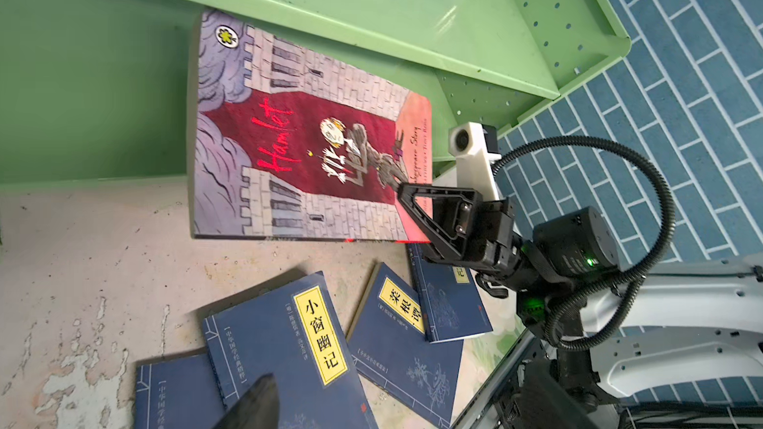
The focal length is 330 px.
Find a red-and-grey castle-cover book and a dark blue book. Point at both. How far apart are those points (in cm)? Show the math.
Red-and-grey castle-cover book: at (312, 137), depth ≈ 23.4 cm
Dark blue book: at (410, 366), depth ≈ 43.8 cm
Gap in the image plane ≈ 26.1 cm
Depth gap = 43.8 − 23.4 = 20.4 cm
Distance = √(gap in the image plane² + depth gap²) = √(26.1² + 20.4²) = 33.1 cm
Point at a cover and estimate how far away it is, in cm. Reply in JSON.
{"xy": [453, 307], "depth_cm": 51.2}
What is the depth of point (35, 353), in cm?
24.3
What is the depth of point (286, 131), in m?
0.22
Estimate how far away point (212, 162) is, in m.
0.18
